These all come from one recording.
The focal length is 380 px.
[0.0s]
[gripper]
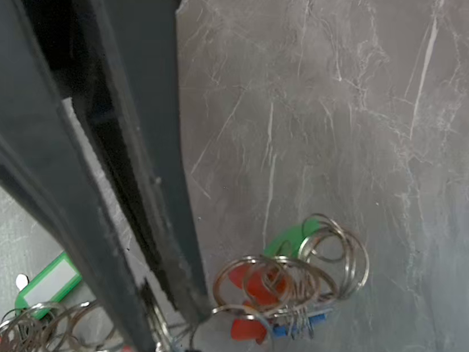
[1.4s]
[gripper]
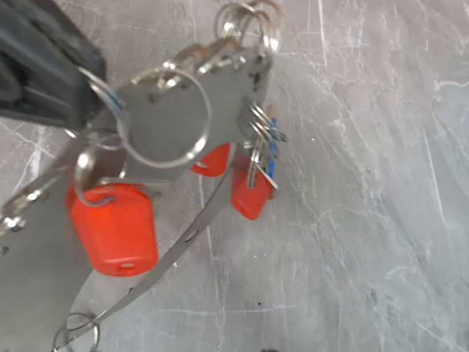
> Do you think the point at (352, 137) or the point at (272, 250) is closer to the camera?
the point at (272, 250)
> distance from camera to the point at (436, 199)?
approx. 265 mm
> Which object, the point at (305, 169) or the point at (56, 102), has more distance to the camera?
the point at (305, 169)
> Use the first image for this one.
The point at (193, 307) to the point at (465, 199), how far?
approx. 300 mm
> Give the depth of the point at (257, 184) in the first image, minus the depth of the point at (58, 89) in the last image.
213 mm
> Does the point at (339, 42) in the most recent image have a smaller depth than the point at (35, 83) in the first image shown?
no
